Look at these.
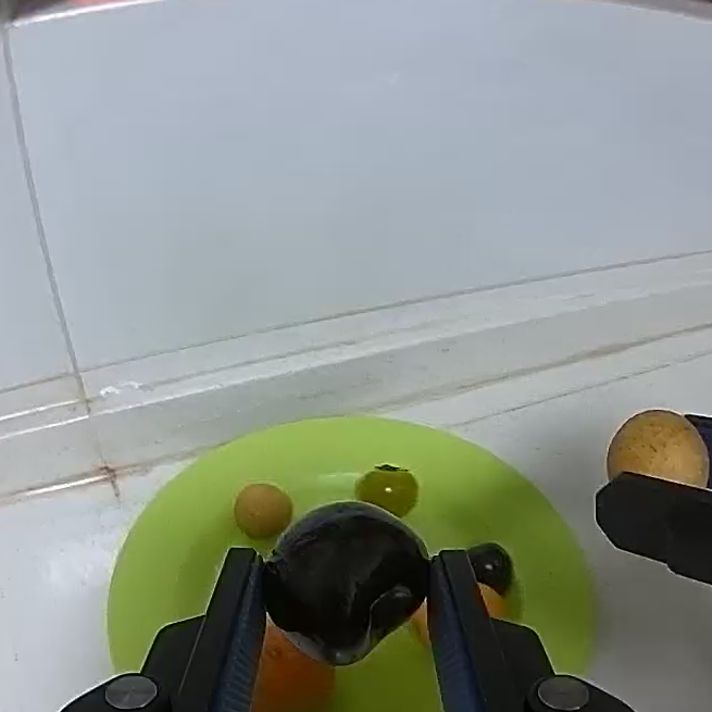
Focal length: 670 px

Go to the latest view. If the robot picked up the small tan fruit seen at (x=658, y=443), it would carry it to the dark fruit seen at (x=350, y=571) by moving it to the left in the frame.
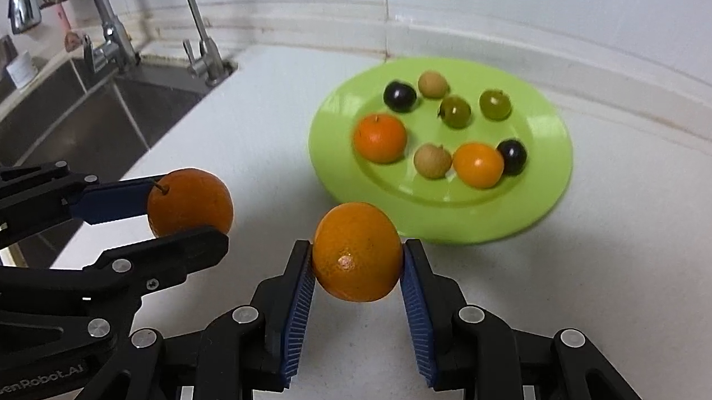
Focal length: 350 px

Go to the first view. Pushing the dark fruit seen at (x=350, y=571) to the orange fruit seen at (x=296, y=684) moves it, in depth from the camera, farther
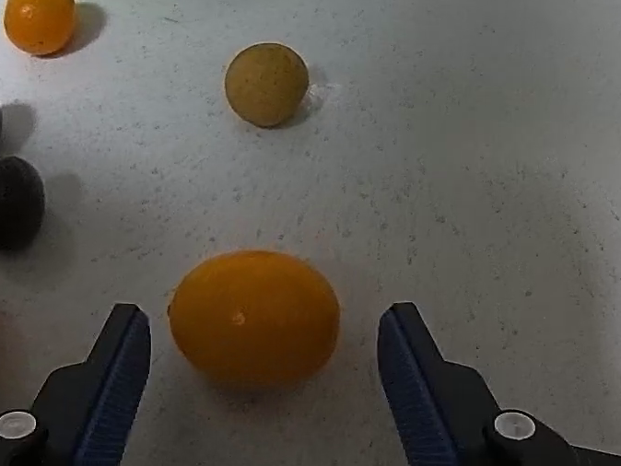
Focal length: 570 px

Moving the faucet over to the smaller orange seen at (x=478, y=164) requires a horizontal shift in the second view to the right.
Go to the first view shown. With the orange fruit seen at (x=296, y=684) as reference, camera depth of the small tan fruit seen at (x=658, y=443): closer.
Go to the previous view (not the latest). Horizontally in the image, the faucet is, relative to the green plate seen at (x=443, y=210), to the left.
